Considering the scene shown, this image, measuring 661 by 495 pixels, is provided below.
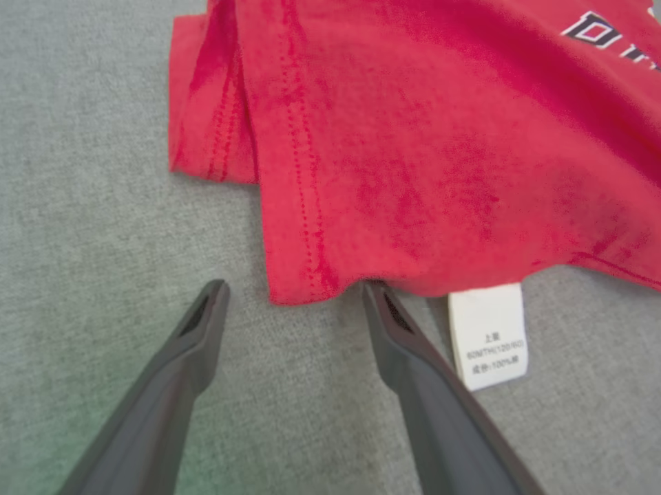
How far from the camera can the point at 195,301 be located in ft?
0.290

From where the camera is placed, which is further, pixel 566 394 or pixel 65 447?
pixel 566 394

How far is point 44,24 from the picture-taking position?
0.105 m

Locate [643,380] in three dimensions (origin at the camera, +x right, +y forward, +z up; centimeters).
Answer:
(10.5, 12.3, -4.5)

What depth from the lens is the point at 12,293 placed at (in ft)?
0.269

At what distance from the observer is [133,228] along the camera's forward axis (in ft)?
0.319

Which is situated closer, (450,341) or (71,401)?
(71,401)

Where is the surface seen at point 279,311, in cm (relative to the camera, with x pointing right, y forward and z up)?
(-1.5, 9.8, -1.9)

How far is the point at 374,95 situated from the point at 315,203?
4.0 cm

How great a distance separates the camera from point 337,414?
0.298ft

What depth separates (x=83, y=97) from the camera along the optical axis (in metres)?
0.103

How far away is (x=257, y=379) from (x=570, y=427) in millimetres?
95

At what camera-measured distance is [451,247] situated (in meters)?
0.106

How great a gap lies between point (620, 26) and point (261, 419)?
0.281 m

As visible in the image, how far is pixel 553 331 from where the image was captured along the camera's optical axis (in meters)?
0.120

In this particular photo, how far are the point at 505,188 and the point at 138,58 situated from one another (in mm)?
132

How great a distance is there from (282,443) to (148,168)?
0.296ft

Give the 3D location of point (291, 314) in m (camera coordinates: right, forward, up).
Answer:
(-0.011, 0.099, -0.020)

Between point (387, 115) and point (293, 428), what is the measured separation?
0.094m

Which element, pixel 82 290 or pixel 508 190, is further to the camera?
pixel 508 190

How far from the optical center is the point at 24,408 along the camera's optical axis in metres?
0.073
